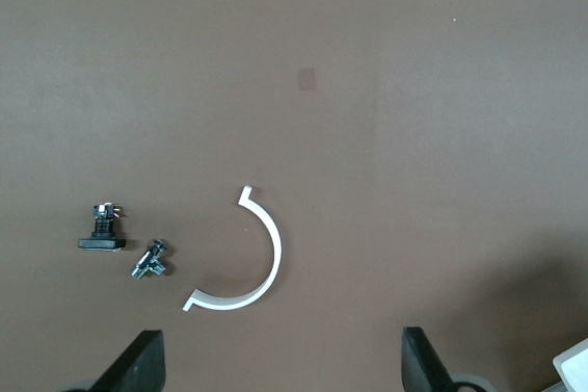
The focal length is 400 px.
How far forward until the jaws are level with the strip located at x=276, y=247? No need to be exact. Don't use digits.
Fifteen inches
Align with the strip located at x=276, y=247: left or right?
Left
